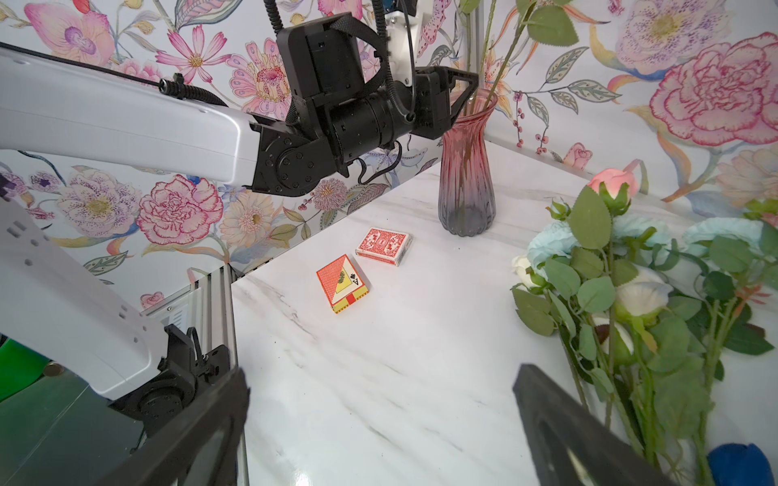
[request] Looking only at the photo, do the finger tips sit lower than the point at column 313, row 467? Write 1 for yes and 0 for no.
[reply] 0.
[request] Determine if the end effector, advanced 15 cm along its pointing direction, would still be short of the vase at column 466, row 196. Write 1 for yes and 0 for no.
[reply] 1
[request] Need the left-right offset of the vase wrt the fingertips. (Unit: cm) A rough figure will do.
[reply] 14 cm right.
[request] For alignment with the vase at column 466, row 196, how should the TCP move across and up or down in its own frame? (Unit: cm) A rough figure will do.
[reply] 14 cm right, 6 cm down.
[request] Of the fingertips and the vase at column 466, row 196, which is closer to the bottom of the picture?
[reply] The fingertips.
